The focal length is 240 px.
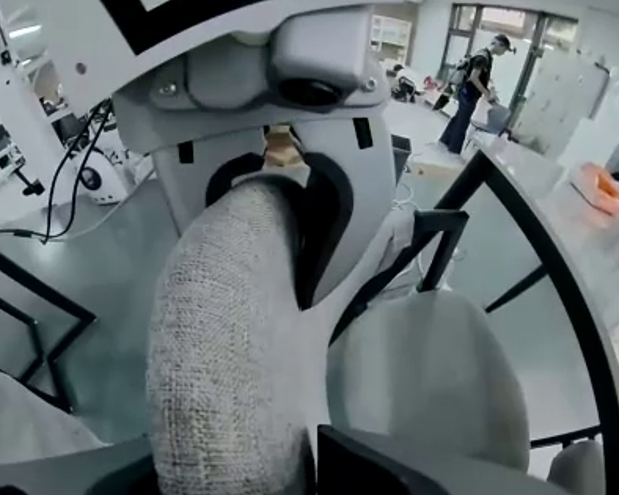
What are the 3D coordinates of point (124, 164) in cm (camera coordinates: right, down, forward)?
(-126.3, -67.1, 141.5)

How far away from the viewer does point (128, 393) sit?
637 mm

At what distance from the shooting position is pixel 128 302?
3.019 ft

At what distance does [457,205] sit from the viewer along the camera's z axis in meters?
0.473

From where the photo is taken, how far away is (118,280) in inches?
39.39

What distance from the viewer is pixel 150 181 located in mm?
1609

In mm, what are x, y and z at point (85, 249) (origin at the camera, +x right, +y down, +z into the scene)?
(-1406, -78, 1146)

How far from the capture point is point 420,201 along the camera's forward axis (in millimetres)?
1582

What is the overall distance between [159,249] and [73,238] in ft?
2.711

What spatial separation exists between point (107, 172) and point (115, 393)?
4.637 feet

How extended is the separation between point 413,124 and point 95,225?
4.488 metres

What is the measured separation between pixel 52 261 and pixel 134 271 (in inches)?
31.15

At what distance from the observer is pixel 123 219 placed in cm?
133.0

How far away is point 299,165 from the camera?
1.833m

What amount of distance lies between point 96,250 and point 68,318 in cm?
48.8

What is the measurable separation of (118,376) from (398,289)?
4.209ft

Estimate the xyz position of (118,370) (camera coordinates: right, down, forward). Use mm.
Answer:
(-785, 468, 692)

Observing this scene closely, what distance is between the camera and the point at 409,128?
3.720 metres
